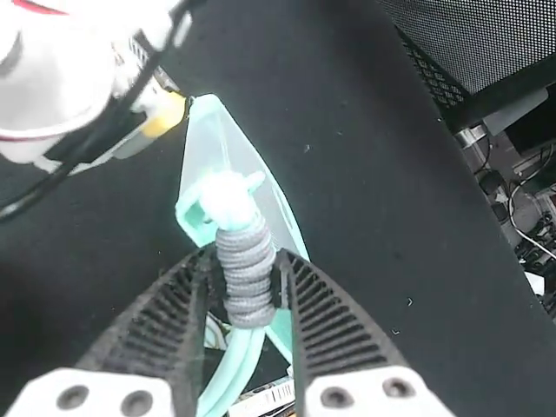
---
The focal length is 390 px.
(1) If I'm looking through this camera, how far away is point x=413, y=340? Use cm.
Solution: 38.6 cm
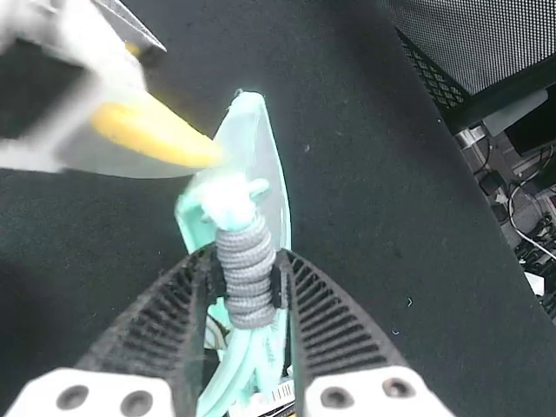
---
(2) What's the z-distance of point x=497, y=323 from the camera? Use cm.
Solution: 42.6 cm
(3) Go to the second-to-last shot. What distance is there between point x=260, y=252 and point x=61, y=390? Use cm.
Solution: 6.6 cm
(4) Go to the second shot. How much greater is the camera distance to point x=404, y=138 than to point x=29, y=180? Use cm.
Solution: 14.5 cm
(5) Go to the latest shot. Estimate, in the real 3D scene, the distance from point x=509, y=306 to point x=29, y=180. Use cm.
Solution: 48.8 cm
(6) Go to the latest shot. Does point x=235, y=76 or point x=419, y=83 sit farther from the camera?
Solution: point x=419, y=83
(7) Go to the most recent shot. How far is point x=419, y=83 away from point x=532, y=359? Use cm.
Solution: 33.8 cm
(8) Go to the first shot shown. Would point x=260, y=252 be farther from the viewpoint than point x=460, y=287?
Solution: no
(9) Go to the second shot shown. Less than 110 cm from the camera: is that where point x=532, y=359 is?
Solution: yes
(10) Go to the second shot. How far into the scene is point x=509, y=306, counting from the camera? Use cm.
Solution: 43.8 cm
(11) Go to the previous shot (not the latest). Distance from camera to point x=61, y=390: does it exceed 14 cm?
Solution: no
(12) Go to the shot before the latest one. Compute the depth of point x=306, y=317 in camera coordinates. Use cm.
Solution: 10.0 cm
